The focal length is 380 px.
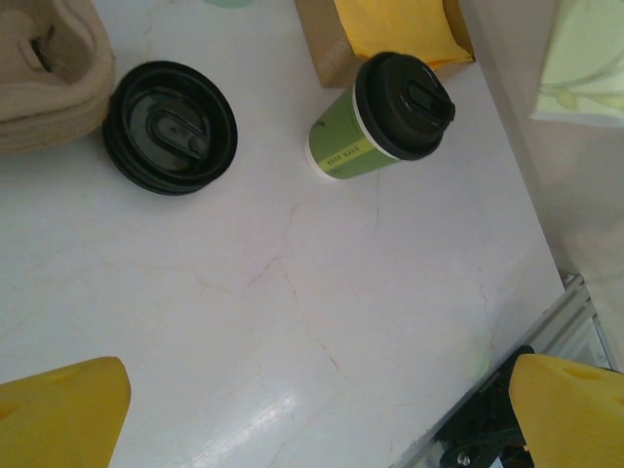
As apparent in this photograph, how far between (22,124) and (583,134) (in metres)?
0.674

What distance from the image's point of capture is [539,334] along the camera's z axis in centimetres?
53.5

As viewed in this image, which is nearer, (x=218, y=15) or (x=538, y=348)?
(x=218, y=15)

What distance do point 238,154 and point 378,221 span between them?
0.543ft

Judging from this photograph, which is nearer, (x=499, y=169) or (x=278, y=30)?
(x=278, y=30)

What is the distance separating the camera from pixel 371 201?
41.4 centimetres

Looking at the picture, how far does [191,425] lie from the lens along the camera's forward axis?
0.279 m

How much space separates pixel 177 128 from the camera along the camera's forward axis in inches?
11.23

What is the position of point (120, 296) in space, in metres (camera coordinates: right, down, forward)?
(-0.137, 0.045, 0.271)

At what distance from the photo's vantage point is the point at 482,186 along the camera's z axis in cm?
52.8

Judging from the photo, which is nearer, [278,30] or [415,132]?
[415,132]

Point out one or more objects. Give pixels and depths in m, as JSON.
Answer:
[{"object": "takeout coffee", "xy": [385, 111], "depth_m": 0.278}, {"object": "smaller loose black lid", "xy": [171, 128], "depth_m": 0.281}, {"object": "white table", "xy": [293, 293], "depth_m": 0.344}]

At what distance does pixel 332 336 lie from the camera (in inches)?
14.06

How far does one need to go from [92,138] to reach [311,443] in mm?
300

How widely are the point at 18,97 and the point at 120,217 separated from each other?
110 mm

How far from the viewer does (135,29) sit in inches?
12.26

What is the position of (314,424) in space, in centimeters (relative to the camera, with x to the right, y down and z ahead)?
(0.2, 16.6, 33.1)

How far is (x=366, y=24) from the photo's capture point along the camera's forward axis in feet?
1.307
